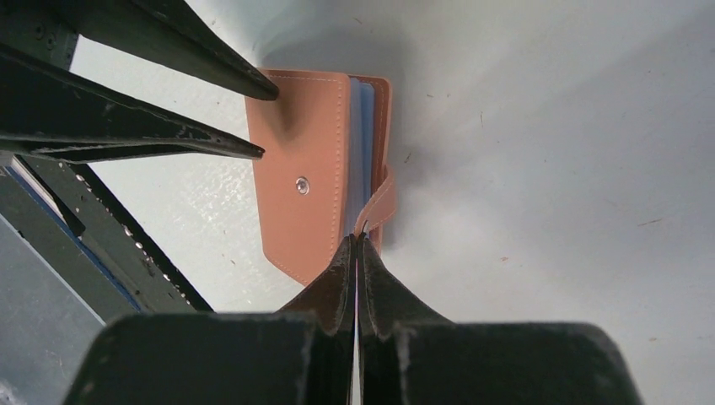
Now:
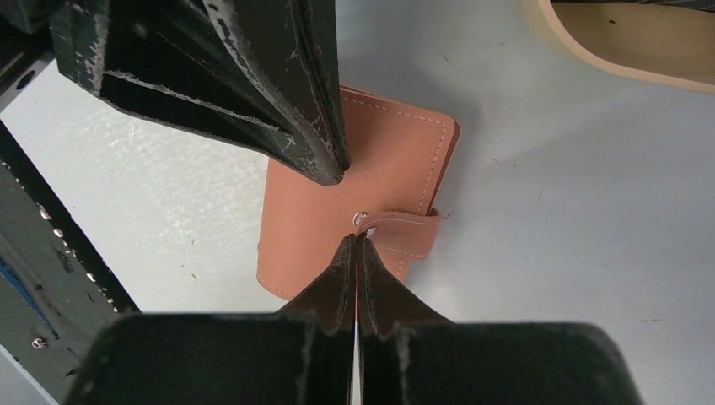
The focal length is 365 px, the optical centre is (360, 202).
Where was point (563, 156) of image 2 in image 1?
[488, 73]
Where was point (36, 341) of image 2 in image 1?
hidden
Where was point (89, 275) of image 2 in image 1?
[165, 276]
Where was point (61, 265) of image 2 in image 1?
[146, 271]
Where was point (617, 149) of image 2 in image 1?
[537, 50]
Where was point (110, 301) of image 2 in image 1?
[183, 296]
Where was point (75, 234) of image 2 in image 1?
[149, 244]
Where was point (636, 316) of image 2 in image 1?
[632, 221]
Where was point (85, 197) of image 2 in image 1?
[148, 212]
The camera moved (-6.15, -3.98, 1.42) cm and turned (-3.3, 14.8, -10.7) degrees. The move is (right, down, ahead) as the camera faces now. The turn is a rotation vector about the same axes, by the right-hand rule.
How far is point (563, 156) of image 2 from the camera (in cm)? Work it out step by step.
In image 1: (488, 73)
Lens distortion: small
Corrected for the turn = (488, 73) rotated by (3.3, -14.8, 10.7) degrees = (413, 74)
Shift in x = 413 - 563 = -150 px
Pixels from centre = 413 - 360 = 53 px
Depth = (focal length * move right - pixels from centre * move ahead) / shift = (365 * (-6.15) - 53 * 1.42) / (-150) = (-2244.75 - 75.26) / (-150) = -2320.01 / (-150) = 15.5 cm
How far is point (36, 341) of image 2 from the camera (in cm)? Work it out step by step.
In image 1: hidden, so can't triangulate
Depth: about 26.1 cm
